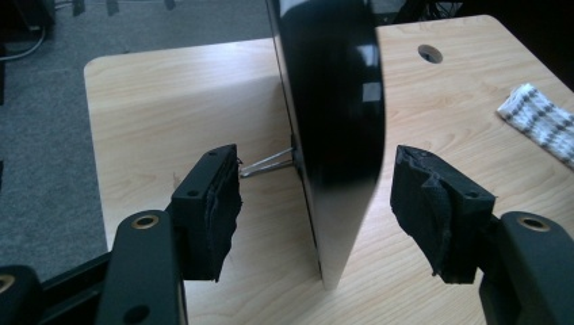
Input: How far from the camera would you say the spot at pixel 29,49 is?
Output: 44.7 inches
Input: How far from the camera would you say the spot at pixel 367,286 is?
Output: 12.1 inches
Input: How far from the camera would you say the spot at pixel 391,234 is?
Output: 13.4 inches
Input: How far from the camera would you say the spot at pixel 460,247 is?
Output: 2.9 inches
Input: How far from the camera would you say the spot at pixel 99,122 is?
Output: 13.4 inches
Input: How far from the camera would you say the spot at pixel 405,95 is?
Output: 18.3 inches
